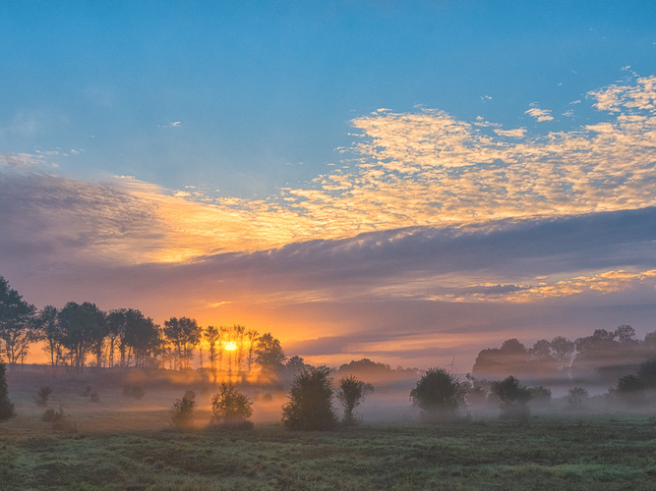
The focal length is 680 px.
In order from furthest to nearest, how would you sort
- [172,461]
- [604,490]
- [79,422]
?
[79,422], [172,461], [604,490]

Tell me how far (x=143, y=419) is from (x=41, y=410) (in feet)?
47.3

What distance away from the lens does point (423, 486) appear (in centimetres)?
2304

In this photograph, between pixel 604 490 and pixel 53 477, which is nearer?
pixel 604 490

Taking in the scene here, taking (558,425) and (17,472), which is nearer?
(17,472)

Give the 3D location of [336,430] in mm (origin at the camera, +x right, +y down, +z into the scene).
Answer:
(851, 15460, 56954)

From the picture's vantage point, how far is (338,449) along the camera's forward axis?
37012 millimetres

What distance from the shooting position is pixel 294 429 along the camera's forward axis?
194ft

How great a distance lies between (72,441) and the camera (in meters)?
39.5

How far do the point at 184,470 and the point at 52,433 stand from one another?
76.9ft

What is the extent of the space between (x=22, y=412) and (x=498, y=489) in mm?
65818

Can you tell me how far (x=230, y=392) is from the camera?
61.9 metres

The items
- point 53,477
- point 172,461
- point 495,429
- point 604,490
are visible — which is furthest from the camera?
point 495,429

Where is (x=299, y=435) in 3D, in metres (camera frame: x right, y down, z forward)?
(-1.97, 13.86, 49.92)

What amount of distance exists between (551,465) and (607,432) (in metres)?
19.9

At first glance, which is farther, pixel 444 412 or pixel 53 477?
pixel 444 412

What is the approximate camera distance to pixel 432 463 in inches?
1153

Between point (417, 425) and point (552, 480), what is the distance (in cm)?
4217

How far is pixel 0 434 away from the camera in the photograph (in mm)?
49180

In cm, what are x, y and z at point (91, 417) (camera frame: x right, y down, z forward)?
(-2407, 1776, 7206)

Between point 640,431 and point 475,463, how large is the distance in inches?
817

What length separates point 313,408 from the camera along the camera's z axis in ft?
197

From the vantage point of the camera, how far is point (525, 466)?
26.4 metres
